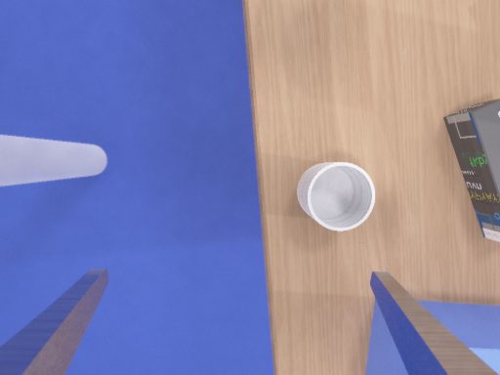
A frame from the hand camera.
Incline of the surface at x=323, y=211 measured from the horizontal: 1 degree
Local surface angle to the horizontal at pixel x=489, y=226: 90 degrees
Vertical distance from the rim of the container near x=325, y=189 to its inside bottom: 3.1 cm
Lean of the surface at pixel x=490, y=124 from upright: 90 degrees
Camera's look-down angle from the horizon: 84 degrees
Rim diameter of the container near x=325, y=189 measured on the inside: 4.0 cm
